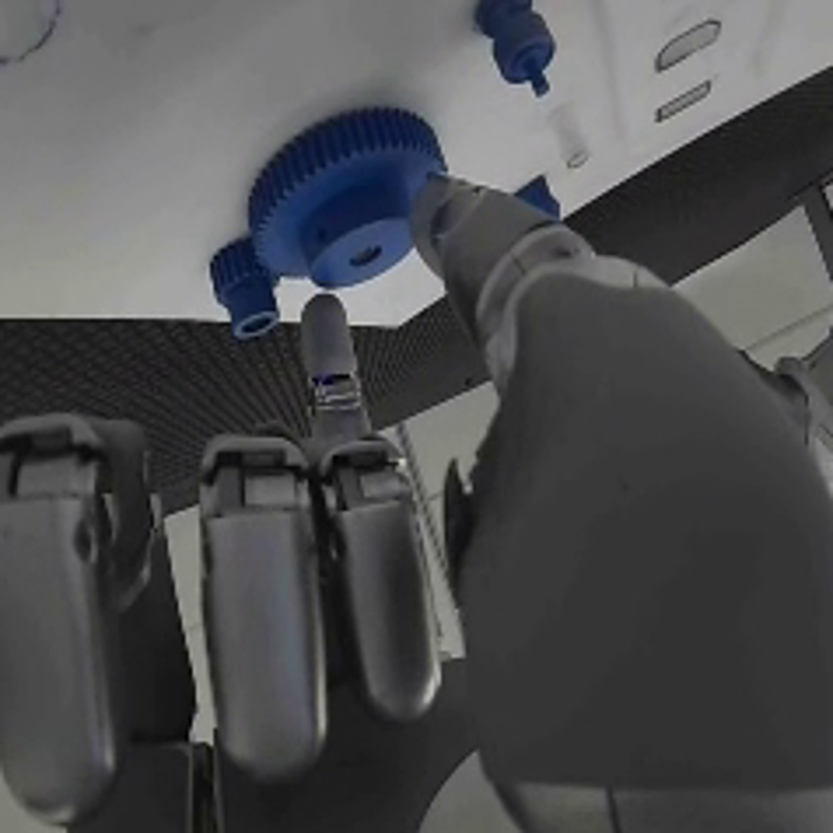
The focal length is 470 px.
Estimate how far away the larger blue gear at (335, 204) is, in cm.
13.2
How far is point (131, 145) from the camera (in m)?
0.085
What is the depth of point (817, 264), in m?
1.119
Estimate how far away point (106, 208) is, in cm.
9.6
